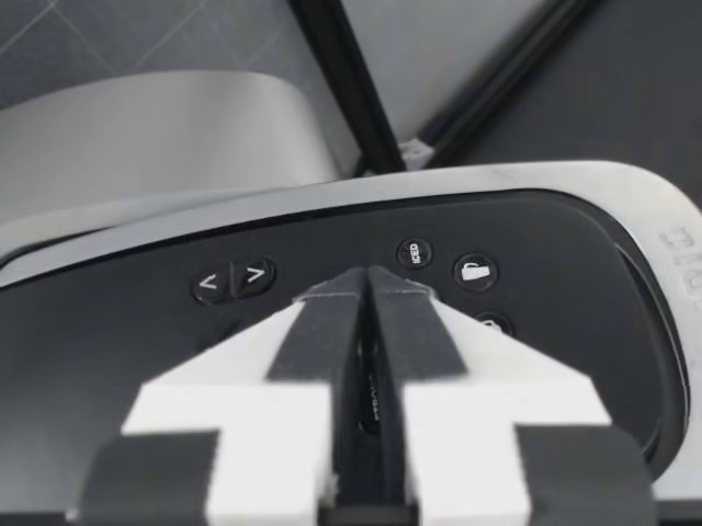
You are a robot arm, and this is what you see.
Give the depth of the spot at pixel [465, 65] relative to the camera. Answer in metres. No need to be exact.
0.49 metres.
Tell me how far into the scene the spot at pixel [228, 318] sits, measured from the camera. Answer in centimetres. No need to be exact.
17 centimetres.
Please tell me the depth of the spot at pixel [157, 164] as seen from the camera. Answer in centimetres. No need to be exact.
21 centimetres.
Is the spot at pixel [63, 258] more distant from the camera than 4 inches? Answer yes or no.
Yes.
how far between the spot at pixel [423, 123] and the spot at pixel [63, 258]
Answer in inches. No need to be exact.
14 inches.
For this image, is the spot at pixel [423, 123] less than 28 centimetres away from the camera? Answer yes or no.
No.
